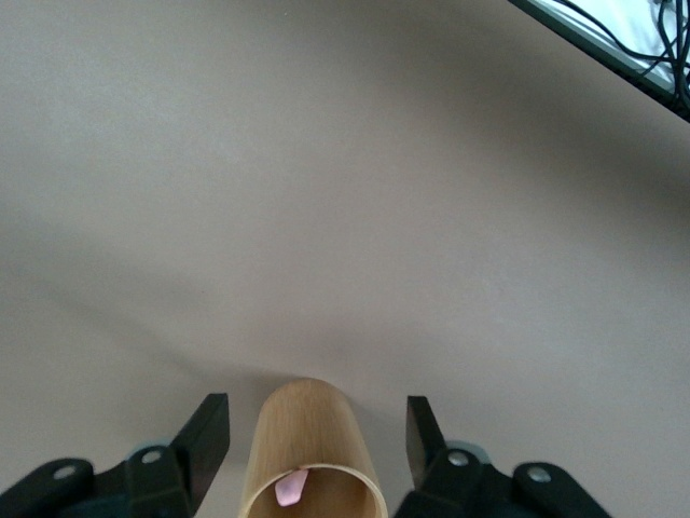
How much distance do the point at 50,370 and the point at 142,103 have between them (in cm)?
21.7

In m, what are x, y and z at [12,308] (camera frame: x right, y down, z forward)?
(-0.253, 0.036, 0.311)

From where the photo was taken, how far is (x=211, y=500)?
1.125 feet

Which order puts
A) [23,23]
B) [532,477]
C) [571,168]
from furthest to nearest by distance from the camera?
[571,168], [23,23], [532,477]

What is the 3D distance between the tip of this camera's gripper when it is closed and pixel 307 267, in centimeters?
18.5

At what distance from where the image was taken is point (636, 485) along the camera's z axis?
15.63 inches

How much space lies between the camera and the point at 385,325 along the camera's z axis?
351mm

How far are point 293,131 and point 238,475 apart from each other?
11.22 inches

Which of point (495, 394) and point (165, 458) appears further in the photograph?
point (495, 394)

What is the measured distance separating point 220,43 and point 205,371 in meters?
0.256

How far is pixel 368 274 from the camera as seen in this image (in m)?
0.346

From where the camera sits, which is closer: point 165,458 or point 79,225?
point 165,458

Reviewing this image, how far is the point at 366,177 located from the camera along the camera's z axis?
33.9 cm

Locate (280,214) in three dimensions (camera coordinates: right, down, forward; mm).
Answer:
(-53, -37, 332)

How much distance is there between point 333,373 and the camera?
349 millimetres

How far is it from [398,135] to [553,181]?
0.143 m

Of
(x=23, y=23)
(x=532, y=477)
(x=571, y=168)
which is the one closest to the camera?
(x=532, y=477)

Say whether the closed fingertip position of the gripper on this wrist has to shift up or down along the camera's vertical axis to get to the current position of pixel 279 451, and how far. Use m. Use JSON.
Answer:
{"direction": "down", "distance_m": 0.051}

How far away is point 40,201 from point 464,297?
0.341 m

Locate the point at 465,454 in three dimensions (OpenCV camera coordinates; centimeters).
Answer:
(3.1, 5.2, 11.1)

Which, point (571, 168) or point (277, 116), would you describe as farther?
point (571, 168)

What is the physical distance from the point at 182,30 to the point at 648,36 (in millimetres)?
402

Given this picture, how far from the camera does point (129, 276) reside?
32.1 centimetres

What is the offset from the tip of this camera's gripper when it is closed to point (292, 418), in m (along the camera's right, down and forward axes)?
(-0.026, 0.046, 0.116)

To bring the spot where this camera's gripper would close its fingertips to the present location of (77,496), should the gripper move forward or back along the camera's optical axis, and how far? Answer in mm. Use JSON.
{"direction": "back", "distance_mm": 65}

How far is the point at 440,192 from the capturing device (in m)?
0.348

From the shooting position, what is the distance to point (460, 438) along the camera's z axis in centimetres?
36.9
